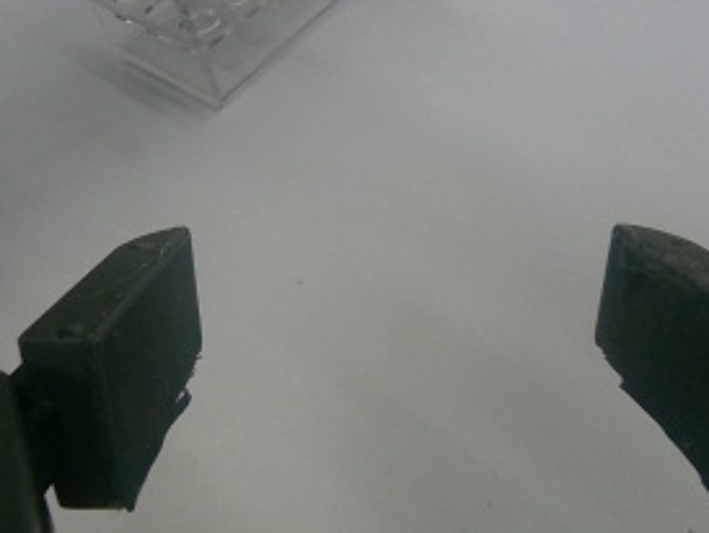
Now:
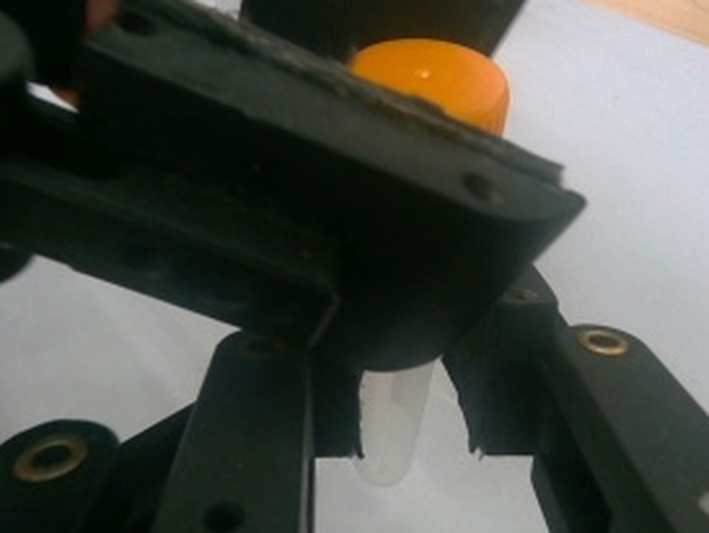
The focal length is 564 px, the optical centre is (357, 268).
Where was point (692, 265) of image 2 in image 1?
[634, 114]
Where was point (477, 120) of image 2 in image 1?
out of view
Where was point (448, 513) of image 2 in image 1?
[431, 352]
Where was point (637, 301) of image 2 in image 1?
[586, 152]
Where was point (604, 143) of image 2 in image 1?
[545, 18]
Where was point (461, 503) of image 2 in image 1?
[441, 342]
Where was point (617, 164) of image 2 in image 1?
[558, 35]
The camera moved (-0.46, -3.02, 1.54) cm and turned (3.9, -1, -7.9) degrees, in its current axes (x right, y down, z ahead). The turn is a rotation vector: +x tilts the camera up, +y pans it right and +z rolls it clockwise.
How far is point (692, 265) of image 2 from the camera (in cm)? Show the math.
Same point in image 1: (634, 114)
Lens distortion: small
Without the rotation = (634, 114) rotated by (-3.9, 1, 7.9) degrees = (658, 193)
Shift in y = 193 - 265 = -72 px
Pixels from centre = 193 - 268 = -75 px
Depth = (focal length × move down - pixels from centre × move ahead) / shift = (564 × (-3.02) - (-75) × 1.54) / (-72) = (-1703.28 - (-115.5)) / (-72) = -1587.78 / (-72) = 22.1 cm
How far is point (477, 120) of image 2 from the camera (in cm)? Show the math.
Same point in image 1: out of view, so can't triangulate
Estimated depth ≈ 5.8 cm
